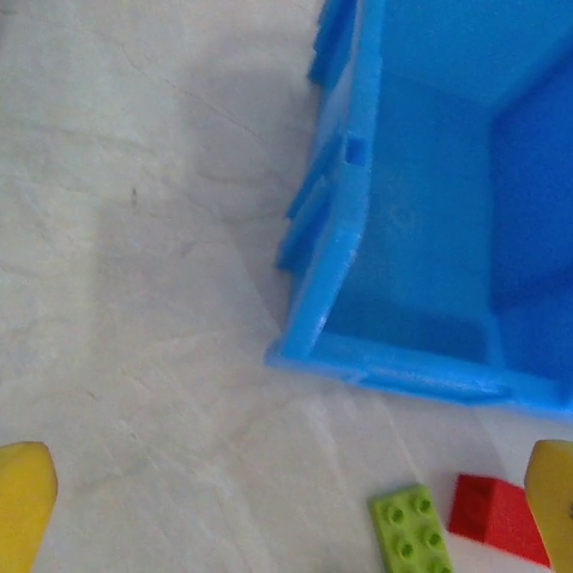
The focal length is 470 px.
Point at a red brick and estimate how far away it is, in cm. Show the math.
Location: (496, 516)
Opposite edges: (493, 547), (516, 485)
Size in pixels = √((516 - 493)² + (547 - 485)²) = 66 px
Actual size ≈ 3.1 cm
Depth = focal length · actual size / size in pixels = 470 · 3.1 / 66 = 22.1 cm
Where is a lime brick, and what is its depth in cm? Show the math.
Location: (412, 534)
Opposite edges: (378, 543), (441, 527)
Size in pixels = √((441 - 378)² + (543 - 527)²) = 65 px
Actual size ≈ 3.4 cm
Depth = focal length · actual size / size in pixels = 470 · 3.4 / 65 = 24.6 cm
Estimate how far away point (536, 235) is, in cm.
28.5
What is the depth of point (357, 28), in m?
0.20
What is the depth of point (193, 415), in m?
0.23
